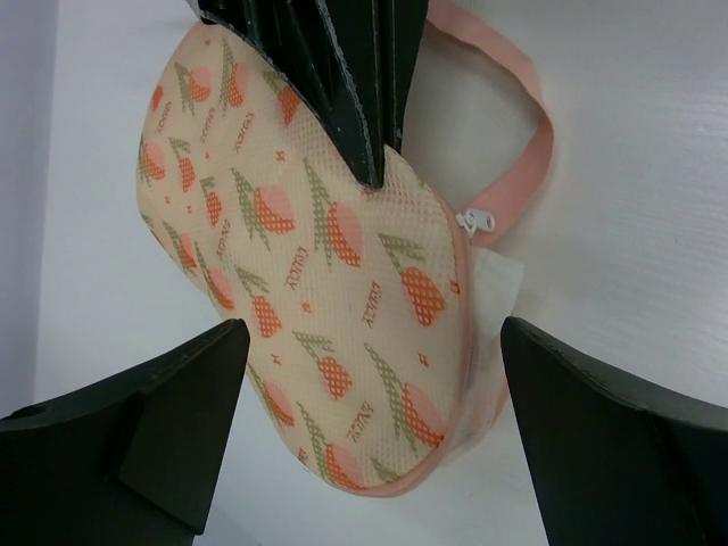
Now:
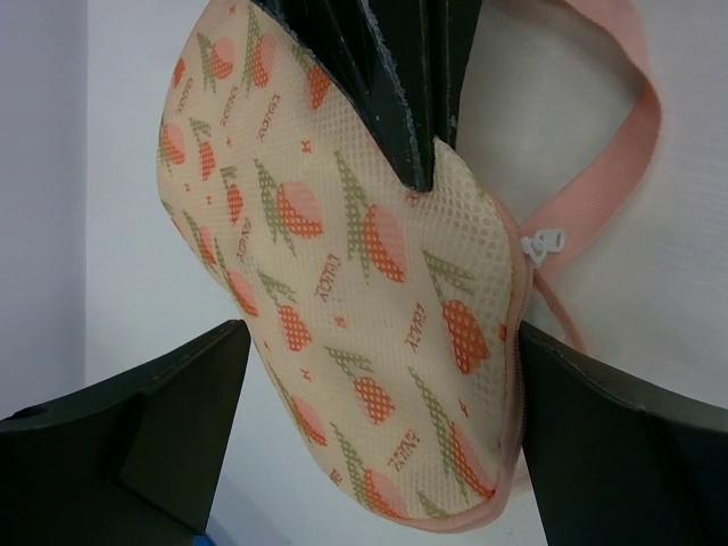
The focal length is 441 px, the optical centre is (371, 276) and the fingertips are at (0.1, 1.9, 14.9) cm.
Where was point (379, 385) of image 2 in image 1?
[339, 363]
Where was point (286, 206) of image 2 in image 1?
[262, 207]
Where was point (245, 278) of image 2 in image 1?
[223, 274]
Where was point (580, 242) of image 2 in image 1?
[505, 226]
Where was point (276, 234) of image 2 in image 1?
[253, 232]
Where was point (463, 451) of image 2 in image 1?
[415, 407]
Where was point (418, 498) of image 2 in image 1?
[372, 465]
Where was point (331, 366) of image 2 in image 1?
[298, 349]
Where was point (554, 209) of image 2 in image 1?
[482, 202]
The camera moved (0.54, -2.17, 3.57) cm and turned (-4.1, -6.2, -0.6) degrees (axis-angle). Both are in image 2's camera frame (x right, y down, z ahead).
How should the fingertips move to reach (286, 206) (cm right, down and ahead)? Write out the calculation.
In image 1: (262, 207)
Lens distortion: small
Corrected for the turn = (262, 207) rotated by (4.1, 6.2, 0.6) degrees = (311, 175)
Disparity in y = 175 - 206 = -31 px
Pixels from centre = 175 - 276 = -101 px
Depth = (focal length * move down - pixels from centre * move ahead) / disparity = (441 * (-2.17) - (-101) * 3.57) / (-31) = (-956.97 - (-360.57)) / (-31) = -596.4 / (-31) = 19.2 cm
Right of the camera = (x - centre x) * depth / focal length = (286 - 371) * 19.2 / 441 = -3.7 cm
Down from the camera = (y - centre y) * depth / focal length = (206 - 276) * 19.2 / 441 = -3.0 cm
Offset = (right, down, depth) - fingertips = (-3.7, -3.0, 19.2) - (0.1, 1.9, 14.9) = (-3.8, -4.9, 4.3) cm
Between the fingers? no
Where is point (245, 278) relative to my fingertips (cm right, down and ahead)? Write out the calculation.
In image 1: (223, 274)
Lens distortion: small
Corrected for the turn = (223, 274) rotated by (4.1, 6.2, 0.6) degrees = (274, 242)
Disparity in y = 242 - 278 = -36 px
Pixels from centre = 242 - 276 = -34 px
Depth = (focal length * move down - pixels from centre * move ahead) / disparity = (441 * (-2.17) - (-34) * 3.57) / (-36) = (-956.97 - (-121.38)) / (-36) = -835.59 / (-36) = 23.2 cm
Right of the camera = (x - centre x) * depth / focal length = (245 - 371) * 23.2 / 441 = -6.6 cm
Down from the camera = (y - centre y) * depth / focal length = (278 - 276) * 23.2 / 441 = 0.1 cm
Offset = (right, down, depth) - fingertips = (-6.6, 0.1, 23.2) - (0.1, 1.9, 14.9) = (-6.7, -1.8, 8.3) cm
Between the fingers? no
